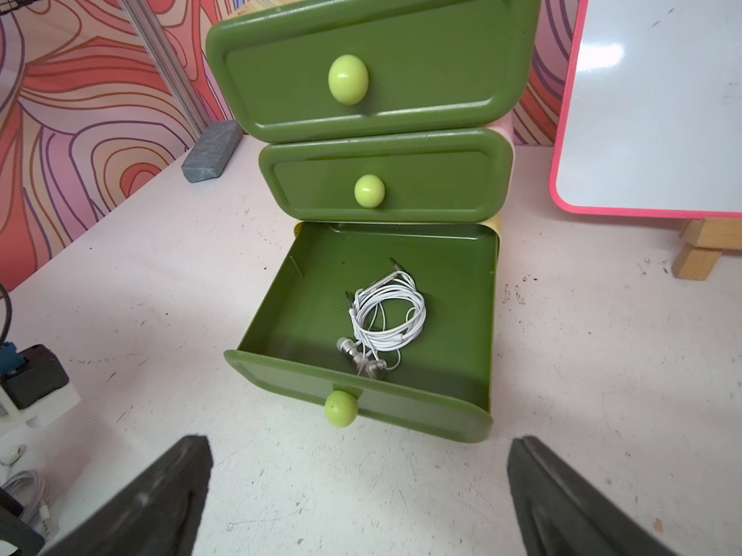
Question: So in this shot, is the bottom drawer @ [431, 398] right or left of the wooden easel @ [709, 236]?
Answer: Left

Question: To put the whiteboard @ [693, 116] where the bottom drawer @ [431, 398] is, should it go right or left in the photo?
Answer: Left

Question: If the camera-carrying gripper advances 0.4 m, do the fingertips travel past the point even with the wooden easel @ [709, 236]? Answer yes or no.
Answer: Yes

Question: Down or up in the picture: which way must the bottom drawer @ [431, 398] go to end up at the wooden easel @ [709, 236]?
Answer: Up

